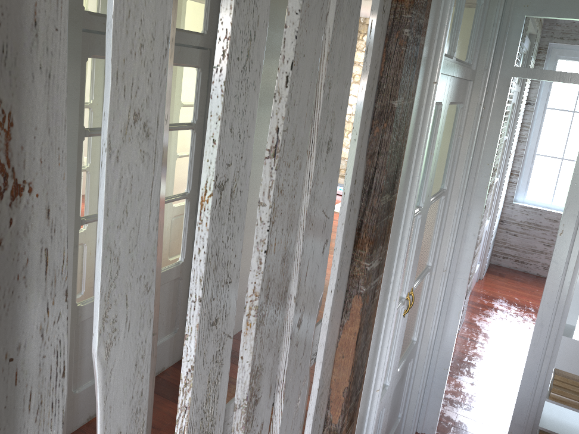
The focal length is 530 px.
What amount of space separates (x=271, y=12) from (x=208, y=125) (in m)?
2.96

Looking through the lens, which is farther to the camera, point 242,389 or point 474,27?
point 474,27

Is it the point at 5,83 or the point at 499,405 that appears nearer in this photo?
the point at 5,83

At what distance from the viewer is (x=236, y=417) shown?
41.7 inches

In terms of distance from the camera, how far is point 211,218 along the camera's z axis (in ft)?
2.57

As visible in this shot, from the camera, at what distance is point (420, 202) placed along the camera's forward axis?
2.21m

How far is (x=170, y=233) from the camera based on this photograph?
467 cm

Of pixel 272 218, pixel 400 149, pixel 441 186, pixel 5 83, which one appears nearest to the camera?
pixel 5 83

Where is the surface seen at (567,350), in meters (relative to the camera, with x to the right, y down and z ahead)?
(1.46, 0.70, 2.80)

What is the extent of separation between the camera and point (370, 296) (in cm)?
157

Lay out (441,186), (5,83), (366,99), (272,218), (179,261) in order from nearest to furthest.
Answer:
1. (5,83)
2. (272,218)
3. (366,99)
4. (441,186)
5. (179,261)

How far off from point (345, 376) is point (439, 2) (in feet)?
3.70

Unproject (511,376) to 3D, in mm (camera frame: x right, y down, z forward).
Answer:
(1668, 1193, 4032)

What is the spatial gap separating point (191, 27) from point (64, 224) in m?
5.92

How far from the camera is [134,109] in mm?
586

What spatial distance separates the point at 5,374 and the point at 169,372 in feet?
10.4

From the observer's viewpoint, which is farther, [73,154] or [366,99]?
[73,154]

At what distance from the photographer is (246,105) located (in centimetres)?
79

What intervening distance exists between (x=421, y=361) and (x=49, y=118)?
9.41 feet

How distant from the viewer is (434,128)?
2.12 meters

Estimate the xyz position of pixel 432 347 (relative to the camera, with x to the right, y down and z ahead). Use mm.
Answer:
(799, 728, 3004)

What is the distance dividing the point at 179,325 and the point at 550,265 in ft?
7.49

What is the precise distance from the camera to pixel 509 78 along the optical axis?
2660 mm
